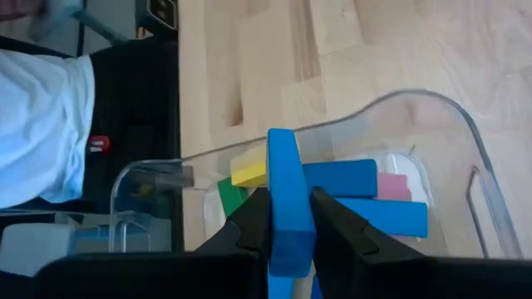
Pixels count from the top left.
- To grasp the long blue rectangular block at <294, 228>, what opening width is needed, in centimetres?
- Best guess: 1.3 cm.
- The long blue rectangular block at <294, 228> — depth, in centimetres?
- The depth is 8.2 cm.
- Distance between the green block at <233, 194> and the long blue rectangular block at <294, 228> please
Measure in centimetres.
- About 19.6 cm.
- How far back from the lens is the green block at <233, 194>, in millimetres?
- Estimated at 273 mm.
